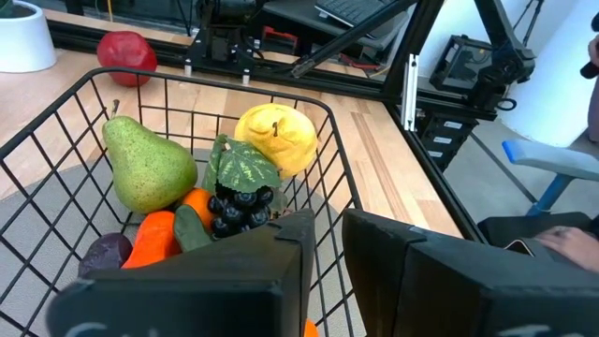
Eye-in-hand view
- the dark eggplant @ (103,255) vertical offset from gripper line, end-effector frame (cm): 8.0 down
- the green pear @ (140,164) distance along gripper axis (cm): 13.9
- lateral move to align with the green pear @ (140,164) (cm): 14.4 left
- TCP lateral offset to the yellow fruit @ (276,136) (cm): 3.3 left
- the dark eggplant @ (103,255) left or right of hand: left
